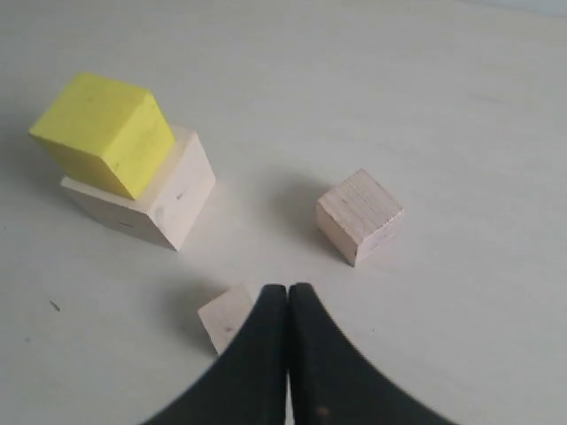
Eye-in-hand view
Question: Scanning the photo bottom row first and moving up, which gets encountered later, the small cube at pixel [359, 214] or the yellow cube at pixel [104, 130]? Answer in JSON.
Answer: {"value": "the yellow cube"}

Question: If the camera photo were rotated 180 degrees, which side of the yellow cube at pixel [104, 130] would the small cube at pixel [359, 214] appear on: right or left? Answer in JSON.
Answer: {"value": "left"}

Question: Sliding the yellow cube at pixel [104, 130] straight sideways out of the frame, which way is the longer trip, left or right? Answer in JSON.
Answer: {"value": "right"}

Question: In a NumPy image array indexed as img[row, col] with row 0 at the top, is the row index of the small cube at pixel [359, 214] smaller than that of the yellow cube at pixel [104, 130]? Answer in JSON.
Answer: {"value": "no"}

